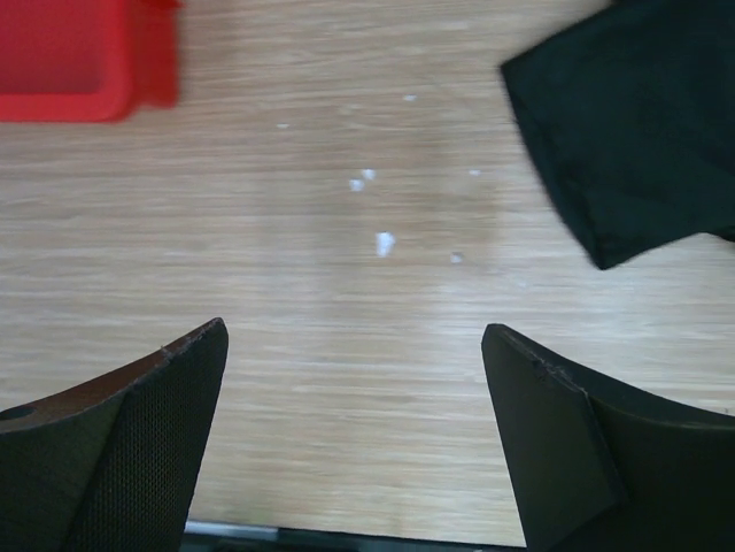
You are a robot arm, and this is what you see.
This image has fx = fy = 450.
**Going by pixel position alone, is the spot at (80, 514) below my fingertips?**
yes

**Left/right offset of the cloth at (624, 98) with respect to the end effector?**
right: 0.149 meters

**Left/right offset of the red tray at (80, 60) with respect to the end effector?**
left: 0.183 meters

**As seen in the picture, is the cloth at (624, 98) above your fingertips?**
yes

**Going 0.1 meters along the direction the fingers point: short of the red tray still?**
yes

